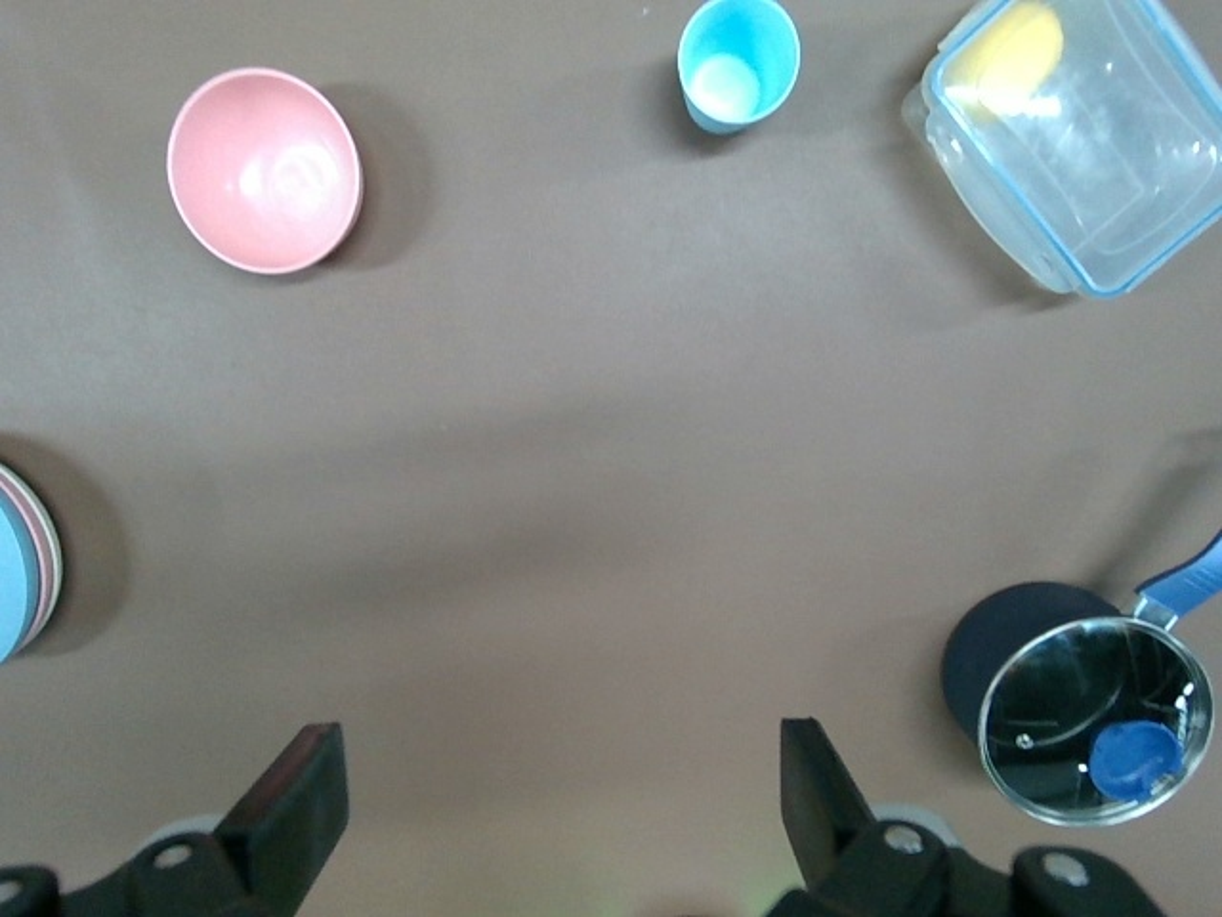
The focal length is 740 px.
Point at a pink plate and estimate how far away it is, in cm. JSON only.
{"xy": [260, 163], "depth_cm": 55.3}
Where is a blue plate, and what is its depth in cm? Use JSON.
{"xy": [20, 554], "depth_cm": 56.5}
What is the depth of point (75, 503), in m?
0.627
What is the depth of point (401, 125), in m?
0.555
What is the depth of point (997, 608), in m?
0.597
